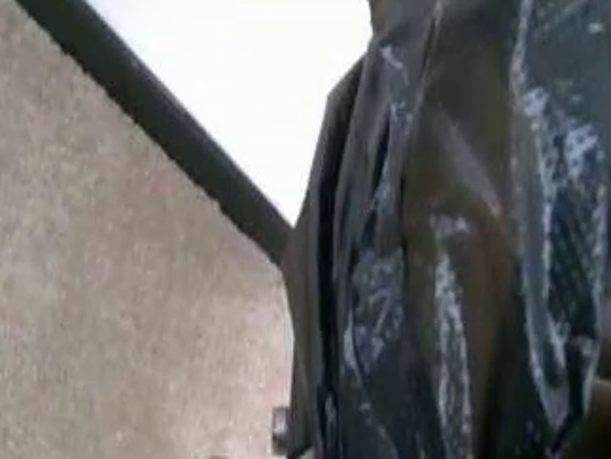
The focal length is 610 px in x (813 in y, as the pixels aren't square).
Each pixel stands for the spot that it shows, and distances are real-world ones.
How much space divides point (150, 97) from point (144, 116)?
0.78 inches

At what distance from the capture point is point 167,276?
24.64 inches

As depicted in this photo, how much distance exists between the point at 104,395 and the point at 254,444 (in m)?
0.189

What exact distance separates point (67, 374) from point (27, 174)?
13.2 centimetres

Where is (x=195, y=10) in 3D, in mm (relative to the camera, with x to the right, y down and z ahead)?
(-90, -135, 523)

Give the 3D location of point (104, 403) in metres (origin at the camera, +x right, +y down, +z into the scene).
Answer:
(-0.179, 0.118, 0.547)

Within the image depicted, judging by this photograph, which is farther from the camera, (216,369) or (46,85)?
(216,369)

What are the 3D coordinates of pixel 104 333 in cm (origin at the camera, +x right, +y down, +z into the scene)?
(-18.2, 7.2, 55.9)

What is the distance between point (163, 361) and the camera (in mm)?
604

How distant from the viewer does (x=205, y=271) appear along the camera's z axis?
2.185 ft

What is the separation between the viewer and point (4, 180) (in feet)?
1.678

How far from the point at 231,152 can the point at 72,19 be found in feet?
0.570

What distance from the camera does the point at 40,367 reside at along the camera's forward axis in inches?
19.96

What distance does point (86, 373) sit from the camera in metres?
0.537

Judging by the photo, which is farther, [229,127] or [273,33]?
[229,127]

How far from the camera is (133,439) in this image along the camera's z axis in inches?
22.14

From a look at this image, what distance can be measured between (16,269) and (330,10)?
0.299m

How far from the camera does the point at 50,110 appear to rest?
1.818ft

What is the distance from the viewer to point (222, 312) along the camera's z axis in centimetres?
67.6

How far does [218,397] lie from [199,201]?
16.1cm

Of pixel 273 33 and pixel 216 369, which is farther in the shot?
pixel 216 369
